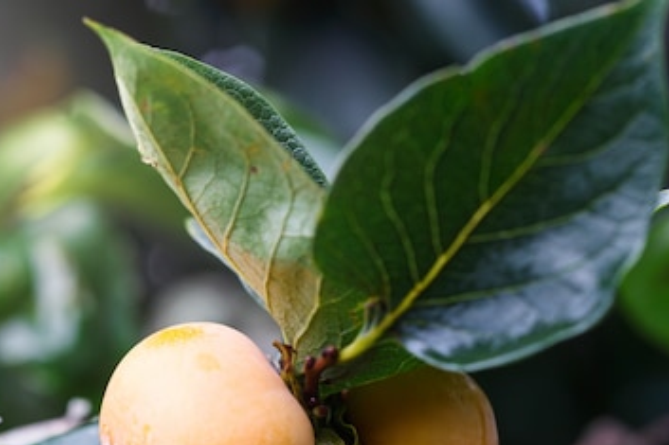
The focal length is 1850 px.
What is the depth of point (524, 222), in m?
0.42
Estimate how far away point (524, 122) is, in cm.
40.6
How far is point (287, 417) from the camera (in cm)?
41.6
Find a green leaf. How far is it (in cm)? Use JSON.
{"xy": [230, 173], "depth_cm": 43.1}
